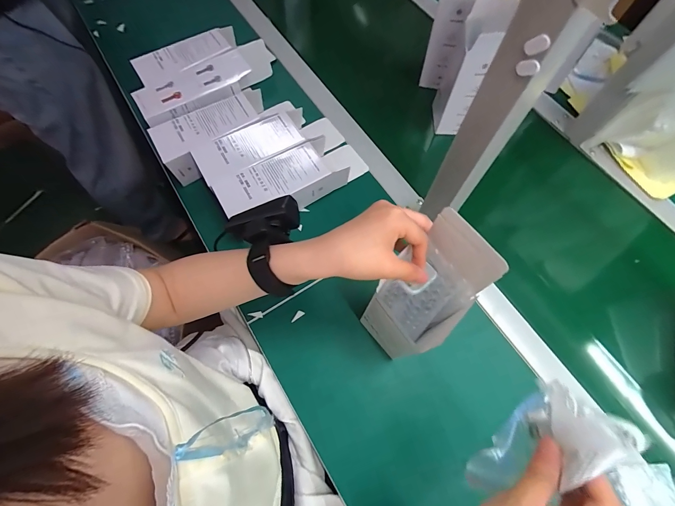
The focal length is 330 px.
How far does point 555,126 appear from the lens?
59.6 cm

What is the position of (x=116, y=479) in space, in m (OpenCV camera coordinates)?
(-0.128, 0.131, 0.189)

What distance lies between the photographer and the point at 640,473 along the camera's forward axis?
0.349 m

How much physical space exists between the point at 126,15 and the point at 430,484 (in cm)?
109.8

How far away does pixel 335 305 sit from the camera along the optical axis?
476mm

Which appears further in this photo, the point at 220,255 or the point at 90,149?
the point at 90,149

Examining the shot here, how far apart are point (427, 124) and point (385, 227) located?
53.5 cm

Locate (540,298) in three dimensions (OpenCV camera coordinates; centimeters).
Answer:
(55.0, 12.4, 88.6)

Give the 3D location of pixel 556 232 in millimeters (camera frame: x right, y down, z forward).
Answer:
(494, -47, 740)

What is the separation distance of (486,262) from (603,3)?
0.172 metres

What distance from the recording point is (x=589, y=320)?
79.6cm

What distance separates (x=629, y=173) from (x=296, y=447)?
702 mm

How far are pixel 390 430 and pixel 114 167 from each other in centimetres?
93.8

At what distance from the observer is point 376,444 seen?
41.8 centimetres

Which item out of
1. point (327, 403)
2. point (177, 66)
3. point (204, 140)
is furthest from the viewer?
point (177, 66)

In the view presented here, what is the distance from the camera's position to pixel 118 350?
225mm

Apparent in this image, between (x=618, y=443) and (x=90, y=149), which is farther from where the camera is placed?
(x=90, y=149)

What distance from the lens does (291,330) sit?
1.561 feet

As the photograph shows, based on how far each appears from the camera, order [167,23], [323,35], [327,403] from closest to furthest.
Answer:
[327,403], [167,23], [323,35]

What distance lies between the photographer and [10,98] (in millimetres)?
677

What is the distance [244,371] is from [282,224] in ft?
0.785

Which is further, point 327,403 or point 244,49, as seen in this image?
point 244,49

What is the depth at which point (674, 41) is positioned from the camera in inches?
15.79
